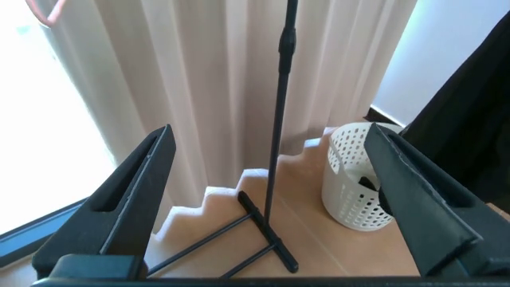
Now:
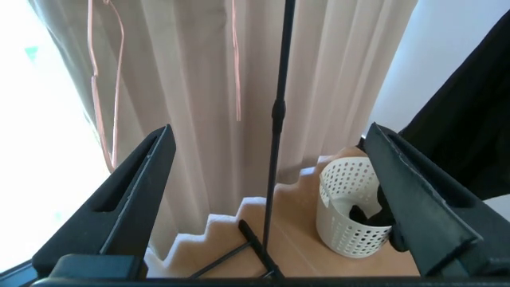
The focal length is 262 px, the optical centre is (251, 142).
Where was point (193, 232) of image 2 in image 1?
[189, 205]
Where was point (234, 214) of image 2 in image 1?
[234, 187]
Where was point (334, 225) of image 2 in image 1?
[344, 194]
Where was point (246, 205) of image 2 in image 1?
[247, 177]
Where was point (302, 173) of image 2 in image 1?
[307, 144]
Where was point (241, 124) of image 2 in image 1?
[240, 78]
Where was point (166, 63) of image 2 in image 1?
out of view
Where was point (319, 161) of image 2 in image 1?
[325, 132]
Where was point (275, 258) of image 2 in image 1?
[277, 231]
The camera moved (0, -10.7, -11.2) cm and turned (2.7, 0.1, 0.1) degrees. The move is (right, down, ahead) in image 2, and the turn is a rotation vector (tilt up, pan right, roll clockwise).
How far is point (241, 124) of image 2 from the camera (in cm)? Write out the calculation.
Match in image 1: (240, 78)
Lens distortion: small
With the camera's turn undone = (240, 78) rotated by (-2.7, -0.1, -0.1) degrees = (240, 91)
Shift in y = 91 - 124 = -33 px
Pixels from centre = 91 - 142 = -51 px
Depth = (focal length * move down - pixels from centre * move ahead) / shift = (262 * (-10.7) - (-51) * (-11.2)) / (-33) = (-2803.4 - 571.2) / (-33) = -3374.6 / (-33) = 102.3 cm
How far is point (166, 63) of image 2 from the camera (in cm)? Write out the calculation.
Match in image 1: out of view, so can't triangulate
Depth by eye ≈ 68.3 cm
